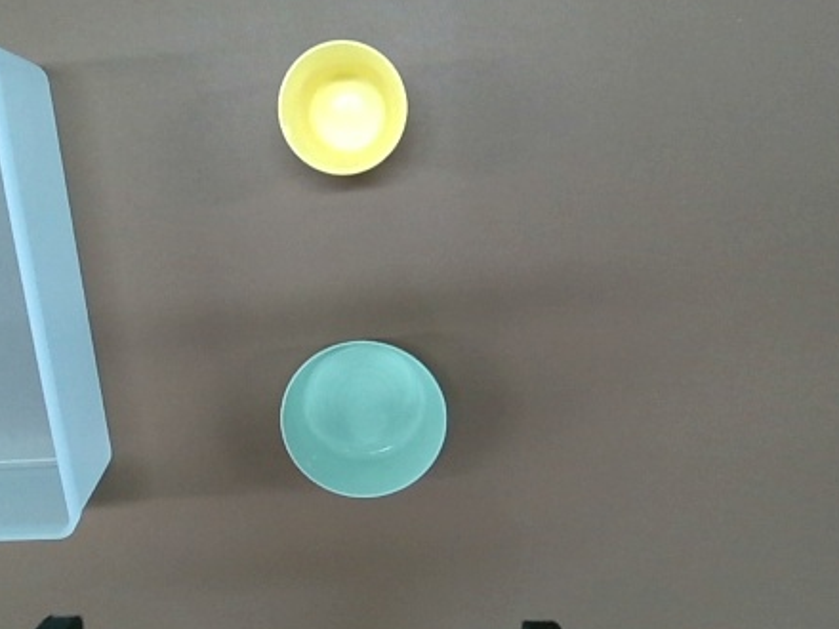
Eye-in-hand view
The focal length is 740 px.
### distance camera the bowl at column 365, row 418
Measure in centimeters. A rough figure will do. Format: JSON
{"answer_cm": 58}

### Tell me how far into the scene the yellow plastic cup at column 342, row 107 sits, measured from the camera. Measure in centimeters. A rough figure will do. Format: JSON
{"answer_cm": 51}

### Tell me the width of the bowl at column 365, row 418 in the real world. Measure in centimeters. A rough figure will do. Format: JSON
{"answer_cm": 12}

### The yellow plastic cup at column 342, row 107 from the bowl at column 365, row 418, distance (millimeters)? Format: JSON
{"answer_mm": 232}

